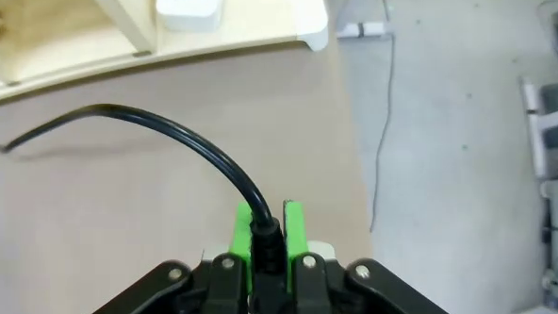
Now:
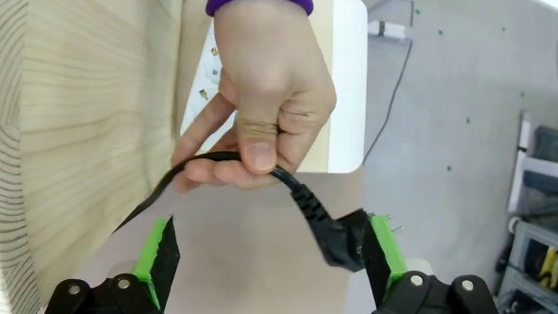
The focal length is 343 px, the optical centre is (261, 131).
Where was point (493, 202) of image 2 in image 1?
[519, 171]
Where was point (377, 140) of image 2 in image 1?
[384, 137]
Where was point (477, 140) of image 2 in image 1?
[484, 114]
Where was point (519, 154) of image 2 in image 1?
[531, 117]
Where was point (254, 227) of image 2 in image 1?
[244, 126]
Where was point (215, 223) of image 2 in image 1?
[205, 128]
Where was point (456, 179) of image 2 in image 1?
[475, 156]
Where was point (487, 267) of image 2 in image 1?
[533, 239]
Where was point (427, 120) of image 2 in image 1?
[429, 104]
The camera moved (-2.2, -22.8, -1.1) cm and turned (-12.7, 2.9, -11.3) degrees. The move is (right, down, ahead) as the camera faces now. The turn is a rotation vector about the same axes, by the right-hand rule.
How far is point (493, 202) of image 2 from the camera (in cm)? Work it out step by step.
In image 1: (519, 171)
Lens distortion: too large to triangulate
Depth ≈ 141.3 cm
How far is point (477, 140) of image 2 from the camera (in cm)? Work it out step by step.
In image 1: (484, 114)
Lens distortion: too large to triangulate
Depth ≈ 138.2 cm
